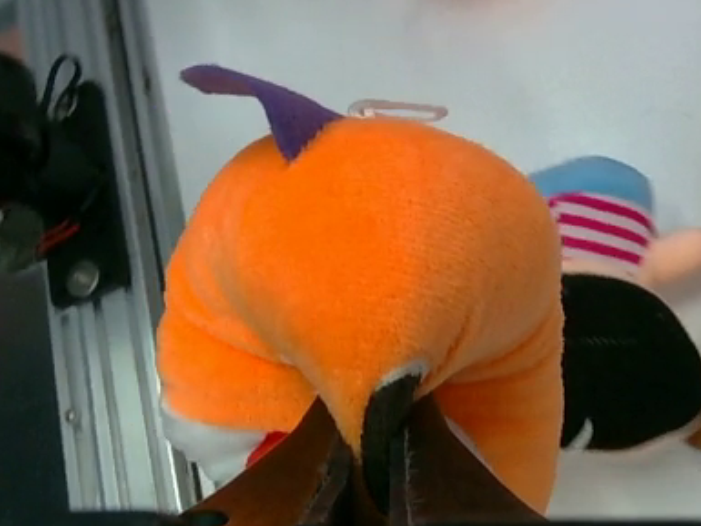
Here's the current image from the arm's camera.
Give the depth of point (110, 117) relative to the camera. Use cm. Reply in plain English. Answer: From the lens, point (110, 117) is about 62 centimeters away.
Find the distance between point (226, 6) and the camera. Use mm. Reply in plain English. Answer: The distance from the camera to point (226, 6) is 622 millimeters.
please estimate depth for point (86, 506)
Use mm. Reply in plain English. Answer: Point (86, 506) appears at a camera distance of 521 millimeters.
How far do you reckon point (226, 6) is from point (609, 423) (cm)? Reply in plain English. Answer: The Euclidean distance from point (226, 6) to point (609, 423) measures 47 centimeters.
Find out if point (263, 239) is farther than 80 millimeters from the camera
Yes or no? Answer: Yes
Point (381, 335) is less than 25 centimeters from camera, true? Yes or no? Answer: Yes
